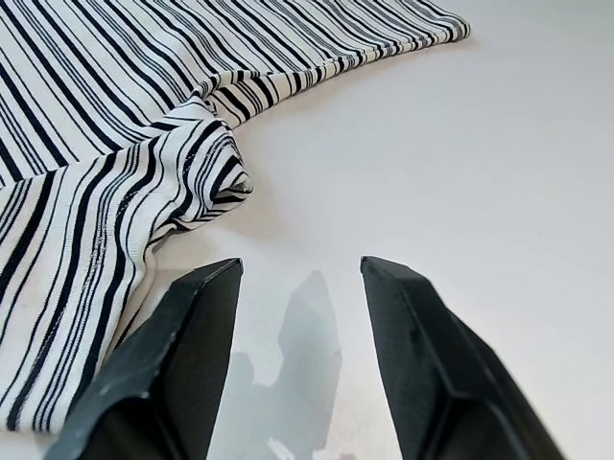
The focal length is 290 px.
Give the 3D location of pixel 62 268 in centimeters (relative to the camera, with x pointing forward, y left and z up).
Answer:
(12.8, 10.7, -1.0)

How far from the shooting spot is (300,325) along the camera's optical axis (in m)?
0.13

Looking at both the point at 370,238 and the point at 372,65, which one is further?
the point at 372,65

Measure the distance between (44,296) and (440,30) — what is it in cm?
32.8

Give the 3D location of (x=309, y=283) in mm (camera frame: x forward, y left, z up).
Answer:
(142, -2, -18)

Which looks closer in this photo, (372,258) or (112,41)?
(372,258)

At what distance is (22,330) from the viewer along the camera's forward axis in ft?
0.38

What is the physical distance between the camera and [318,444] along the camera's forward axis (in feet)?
0.38

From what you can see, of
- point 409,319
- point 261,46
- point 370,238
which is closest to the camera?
point 409,319

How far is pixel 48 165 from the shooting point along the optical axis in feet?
0.50

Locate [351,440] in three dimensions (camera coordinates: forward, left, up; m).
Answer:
(0.116, -0.018, -0.077)

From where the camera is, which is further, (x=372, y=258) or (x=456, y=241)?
(x=456, y=241)

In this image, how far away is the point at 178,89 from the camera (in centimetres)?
18.1

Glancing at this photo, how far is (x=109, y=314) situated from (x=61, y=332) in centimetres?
1.9

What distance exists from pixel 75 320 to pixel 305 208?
115mm

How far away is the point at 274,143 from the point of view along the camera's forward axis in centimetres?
17.8

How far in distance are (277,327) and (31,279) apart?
109 millimetres

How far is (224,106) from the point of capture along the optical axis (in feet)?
0.59

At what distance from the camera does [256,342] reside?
0.13m

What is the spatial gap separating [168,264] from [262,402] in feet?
0.24

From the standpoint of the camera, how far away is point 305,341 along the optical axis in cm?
13.1

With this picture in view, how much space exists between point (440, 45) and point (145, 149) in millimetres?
246

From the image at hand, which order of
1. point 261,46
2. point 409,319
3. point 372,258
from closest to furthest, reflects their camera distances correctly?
point 409,319
point 372,258
point 261,46
